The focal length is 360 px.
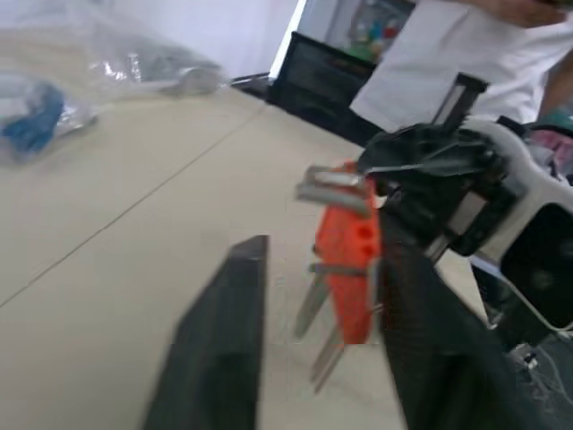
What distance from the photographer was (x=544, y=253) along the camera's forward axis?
0.149 metres

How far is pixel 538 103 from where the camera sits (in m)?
0.843

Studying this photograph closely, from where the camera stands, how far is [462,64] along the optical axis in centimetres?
83.9

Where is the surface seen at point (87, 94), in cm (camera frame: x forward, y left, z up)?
(48.4, 27.6, 17.0)

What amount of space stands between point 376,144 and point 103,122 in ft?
1.367

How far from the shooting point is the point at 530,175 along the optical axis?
0.152 metres

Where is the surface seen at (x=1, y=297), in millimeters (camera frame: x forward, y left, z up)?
(223, 183, -52)

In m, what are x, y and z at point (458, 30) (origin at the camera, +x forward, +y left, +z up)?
(0.831, -0.410, 0.445)

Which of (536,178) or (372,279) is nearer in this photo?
(372,279)

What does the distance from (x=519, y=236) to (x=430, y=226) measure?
0.129 ft

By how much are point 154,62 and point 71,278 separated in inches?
16.91

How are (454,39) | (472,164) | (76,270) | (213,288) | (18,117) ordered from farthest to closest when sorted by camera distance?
(454,39)
(18,117)
(76,270)
(472,164)
(213,288)

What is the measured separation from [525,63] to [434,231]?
91.1 centimetres

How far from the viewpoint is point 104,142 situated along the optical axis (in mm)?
407

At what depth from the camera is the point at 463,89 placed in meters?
0.146

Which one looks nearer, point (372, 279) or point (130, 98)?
point (372, 279)

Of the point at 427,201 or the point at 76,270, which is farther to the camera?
the point at 76,270

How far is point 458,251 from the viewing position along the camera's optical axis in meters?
0.161

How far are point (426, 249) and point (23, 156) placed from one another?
370 mm

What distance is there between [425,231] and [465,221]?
0.057 feet

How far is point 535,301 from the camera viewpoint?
153 mm

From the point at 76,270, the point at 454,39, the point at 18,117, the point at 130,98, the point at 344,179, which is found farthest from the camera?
the point at 454,39

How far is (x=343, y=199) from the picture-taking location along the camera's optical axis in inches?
3.51
